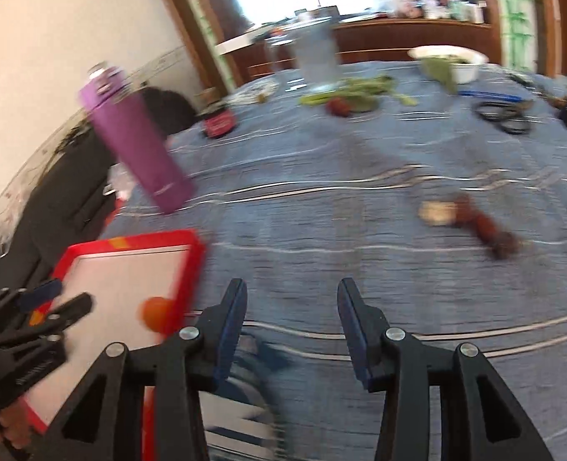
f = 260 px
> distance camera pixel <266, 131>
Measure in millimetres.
Pixel <266, 131> sits about 386 millimetres away.
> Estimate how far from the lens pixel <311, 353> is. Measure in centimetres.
15.5 centimetres or so.
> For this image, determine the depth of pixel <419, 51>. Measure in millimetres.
Somewhere near 360 millimetres.
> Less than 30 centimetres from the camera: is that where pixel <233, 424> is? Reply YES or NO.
YES
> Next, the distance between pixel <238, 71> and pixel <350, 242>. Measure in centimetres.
Around 127.7 centimetres, point to point.
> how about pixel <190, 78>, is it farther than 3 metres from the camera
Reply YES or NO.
NO
